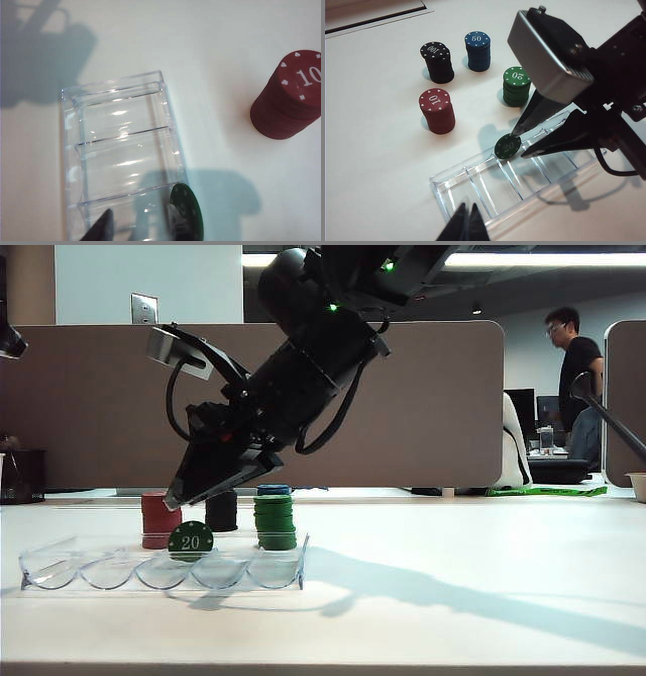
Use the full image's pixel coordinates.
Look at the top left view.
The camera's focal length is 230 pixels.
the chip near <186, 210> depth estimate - 13.0 centimetres
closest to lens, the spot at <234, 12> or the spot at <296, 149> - the spot at <296, 149>
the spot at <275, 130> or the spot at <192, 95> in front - the spot at <275, 130>
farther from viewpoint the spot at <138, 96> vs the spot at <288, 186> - the spot at <138, 96>
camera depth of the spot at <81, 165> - 17.0 centimetres
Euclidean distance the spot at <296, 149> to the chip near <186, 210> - 9.8 centimetres
